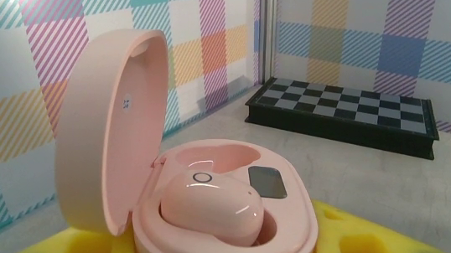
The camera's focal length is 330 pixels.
**For a two-finger grasp, how wide is the pink earbud seen at [209, 203]?**
1.2 cm

**What's the spatial distance between the checkerboard seen at [370, 108] and the charging case seen at [130, 179]?**
66.7 cm

**Order the lid seen at [104, 184] and the charging case seen at [130, 179] by distance to the camera: which is closest?**
the lid

**How long is the pink earbud seen at [209, 203], as best you can tell?**
2.1 cm

**Estimate depth: the checkerboard seen at [370, 108].**
66.7 cm

**Give me the direct distance from the lid seen at [104, 184] to the pink earbud seen at [209, 203].**
2.0 cm

**How far off is the pink earbud seen at [209, 203] from whoever took this picture?**
6.3 cm

